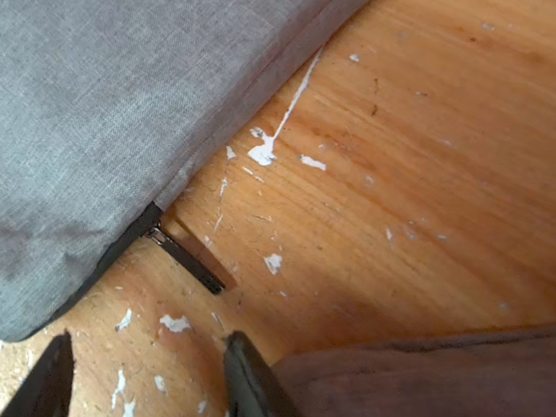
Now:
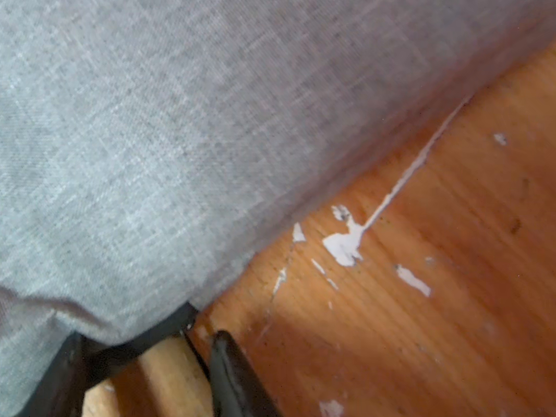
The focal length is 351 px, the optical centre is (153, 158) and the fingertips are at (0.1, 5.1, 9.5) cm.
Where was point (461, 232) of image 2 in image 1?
[339, 123]
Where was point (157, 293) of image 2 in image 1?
[132, 196]
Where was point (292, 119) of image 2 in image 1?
[199, 71]
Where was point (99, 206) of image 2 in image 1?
[87, 154]
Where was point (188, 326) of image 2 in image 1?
[159, 224]
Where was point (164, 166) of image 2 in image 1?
[126, 118]
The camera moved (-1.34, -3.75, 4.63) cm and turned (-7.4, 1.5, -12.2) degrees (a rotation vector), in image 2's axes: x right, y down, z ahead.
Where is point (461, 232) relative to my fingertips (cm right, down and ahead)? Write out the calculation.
Same point in image 1: (339, 123)
Lens distortion: small
With the camera's turn undone = (339, 123) rotated by (7.4, -1.5, 12.2) degrees = (338, 117)
Shift in x = 338 - 461 = -123 px
Pixels from centre = 338 - 153 = 185 px
Depth = (focal length * move right - pixels from centre * move ahead) / shift = (351 * (-1.34) - 185 * 4.63) / (-123) = (-470.34 - 856.55) / (-123) = -1326.89 / (-123) = 10.8 cm
Right of the camera ~ 9.5 cm
Down from the camera ~ 2.1 cm
From the fingertips = (right, down, depth) - fingertips = (9.5, 2.1, 10.8) - (0.1, 5.1, 9.5) = (9.4, -3.0, 1.3) cm
Between the fingers? no
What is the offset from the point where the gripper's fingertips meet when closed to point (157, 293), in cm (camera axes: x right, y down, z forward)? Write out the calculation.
Same point in image 1: (132, 196)
Lens distortion: small
With the camera's turn undone = (132, 196) rotated by (7.4, -1.5, 12.2) degrees = (120, 145)
Shift in y = 145 - 293 = -148 px
Pixels from centre = 145 - 158 = -13 px
Depth = (focal length * move down - pixels from centre * move ahead) / shift = (351 * (-3.75) - (-13) * 4.63) / (-148) = (-1316.25 - (-60.19)) / (-148) = -1256.06 / (-148) = 8.5 cm
Right of the camera ~ 0.1 cm
Down from the camera ~ 3.0 cm
From the fingertips = (right, down, depth) - fingertips = (0.1, 3.0, 8.5) - (0.1, 5.1, 9.5) = (0.0, -2.1, -1.0) cm
Between the fingers? no
